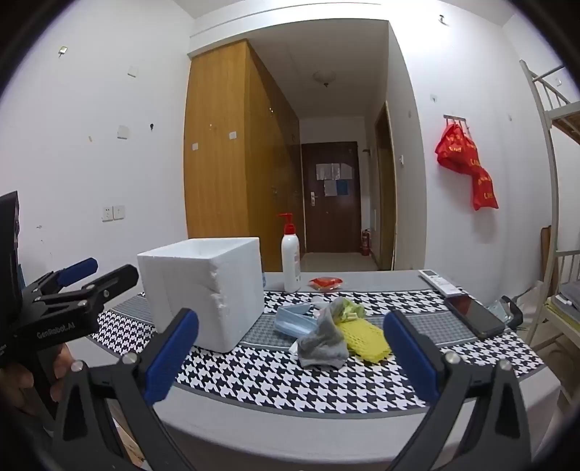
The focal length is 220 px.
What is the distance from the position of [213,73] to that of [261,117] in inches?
26.27

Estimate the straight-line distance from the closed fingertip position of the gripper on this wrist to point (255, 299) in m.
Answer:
0.311

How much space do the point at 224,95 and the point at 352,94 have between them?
207.8cm

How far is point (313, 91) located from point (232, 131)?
73.47 inches

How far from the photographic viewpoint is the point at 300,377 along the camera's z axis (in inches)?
10.47

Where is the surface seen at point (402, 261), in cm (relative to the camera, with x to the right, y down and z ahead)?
(102.8, 13.5, 185.1)

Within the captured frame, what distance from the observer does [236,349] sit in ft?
1.096

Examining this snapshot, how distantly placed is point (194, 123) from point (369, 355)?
201.3 cm

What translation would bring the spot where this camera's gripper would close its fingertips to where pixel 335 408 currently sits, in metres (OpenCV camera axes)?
(0.051, 0.151, 0.074)

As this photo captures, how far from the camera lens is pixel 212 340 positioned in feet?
1.036

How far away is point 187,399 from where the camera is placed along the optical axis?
8.41 inches

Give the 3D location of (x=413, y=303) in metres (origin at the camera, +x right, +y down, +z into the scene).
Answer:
(0.278, 0.129, 0.436)

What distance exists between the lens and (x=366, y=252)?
376.9 centimetres

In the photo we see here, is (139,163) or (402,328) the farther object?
(139,163)

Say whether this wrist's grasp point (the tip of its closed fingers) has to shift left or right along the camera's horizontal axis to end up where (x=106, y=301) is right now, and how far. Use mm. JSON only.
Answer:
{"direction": "left", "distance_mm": 131}

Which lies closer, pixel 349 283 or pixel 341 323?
pixel 341 323

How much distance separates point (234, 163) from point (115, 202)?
0.924 metres

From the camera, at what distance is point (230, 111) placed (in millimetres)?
1495

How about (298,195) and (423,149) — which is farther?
(298,195)

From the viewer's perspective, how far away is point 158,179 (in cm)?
139.7

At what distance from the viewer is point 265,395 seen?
0.233 meters

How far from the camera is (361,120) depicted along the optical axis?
3511 millimetres

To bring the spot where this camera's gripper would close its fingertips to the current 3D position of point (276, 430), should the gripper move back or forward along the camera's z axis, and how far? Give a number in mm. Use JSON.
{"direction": "forward", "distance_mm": 48}

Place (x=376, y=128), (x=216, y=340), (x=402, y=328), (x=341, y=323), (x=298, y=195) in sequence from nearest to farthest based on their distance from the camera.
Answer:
(x=402, y=328) < (x=216, y=340) < (x=341, y=323) < (x=376, y=128) < (x=298, y=195)

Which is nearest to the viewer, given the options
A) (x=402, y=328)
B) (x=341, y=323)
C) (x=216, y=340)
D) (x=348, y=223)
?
(x=402, y=328)

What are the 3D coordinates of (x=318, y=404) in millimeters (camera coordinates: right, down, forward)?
(33, 188, 214)

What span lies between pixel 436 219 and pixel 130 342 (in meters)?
1.618
